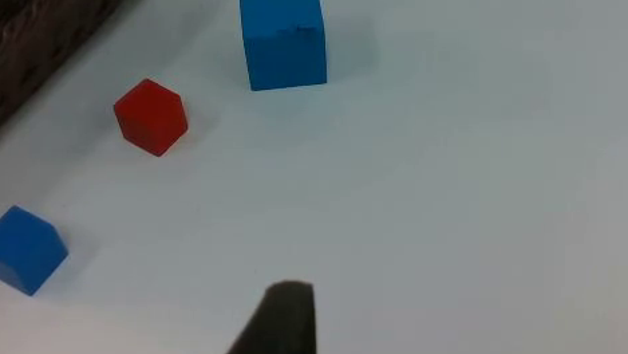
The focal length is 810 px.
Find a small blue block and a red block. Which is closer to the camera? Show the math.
Small blue block: at (22, 248), depth ≈ 41.5 cm
Red block: at (150, 113), depth ≈ 47.2 cm
Comparison: 41.5 < 47.2
Closer: small blue block
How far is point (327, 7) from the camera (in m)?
0.57
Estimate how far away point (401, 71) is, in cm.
53.0
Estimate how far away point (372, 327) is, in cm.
41.2
